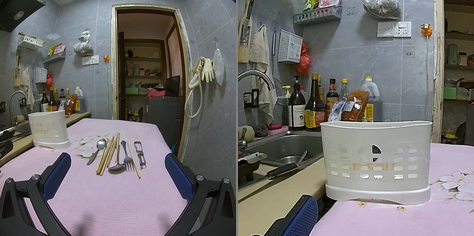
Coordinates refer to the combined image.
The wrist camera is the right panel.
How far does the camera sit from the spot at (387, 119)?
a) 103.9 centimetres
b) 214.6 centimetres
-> a
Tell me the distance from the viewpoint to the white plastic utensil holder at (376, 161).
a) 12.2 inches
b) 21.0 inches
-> a
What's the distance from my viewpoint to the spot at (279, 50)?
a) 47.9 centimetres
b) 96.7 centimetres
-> b
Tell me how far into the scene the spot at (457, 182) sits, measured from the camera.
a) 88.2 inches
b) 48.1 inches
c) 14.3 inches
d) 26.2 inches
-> c
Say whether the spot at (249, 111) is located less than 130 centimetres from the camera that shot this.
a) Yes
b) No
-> a
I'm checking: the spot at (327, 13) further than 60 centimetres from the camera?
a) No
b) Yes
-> b
